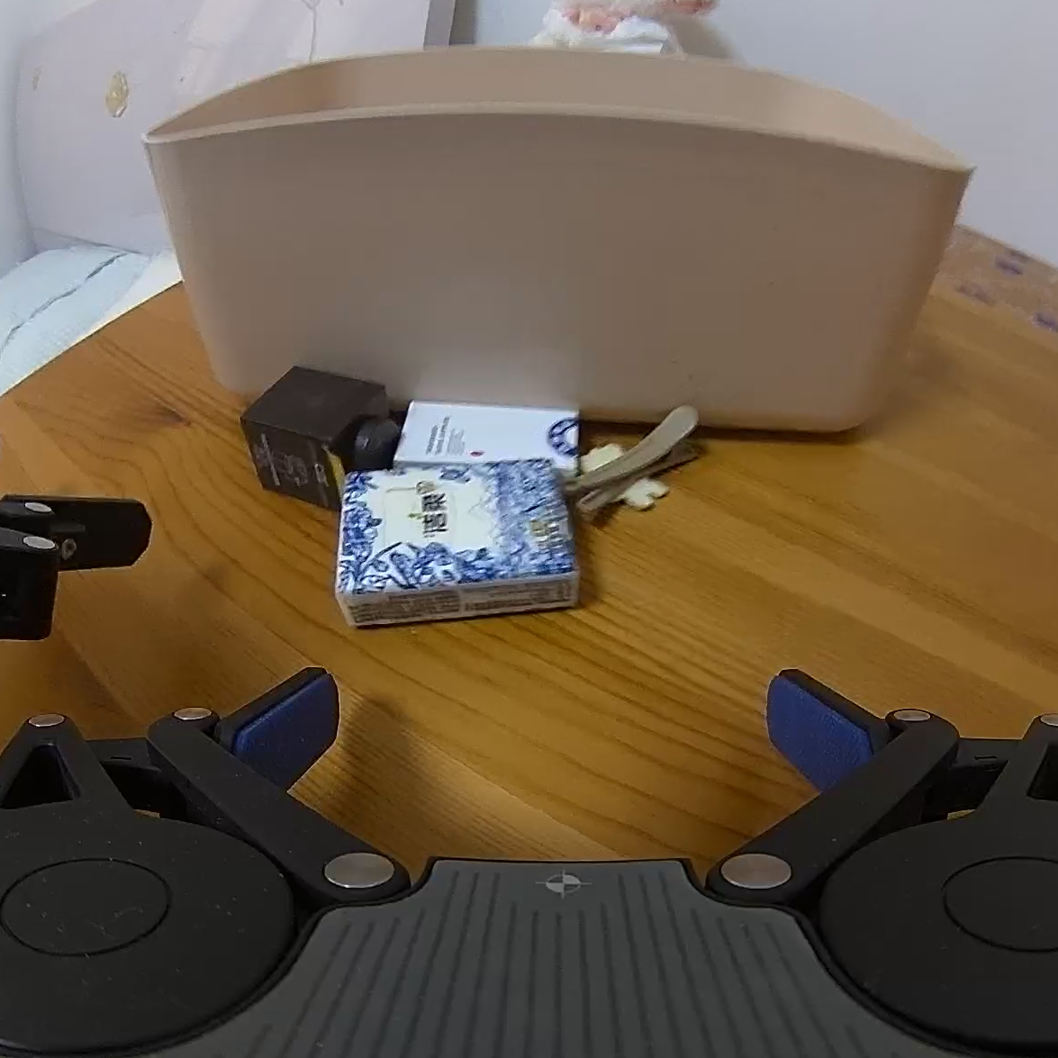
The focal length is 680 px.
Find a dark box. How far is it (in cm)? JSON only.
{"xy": [308, 418], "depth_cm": 20.1}
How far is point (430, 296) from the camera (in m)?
0.20
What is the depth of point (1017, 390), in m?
0.30
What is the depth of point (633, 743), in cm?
16.4
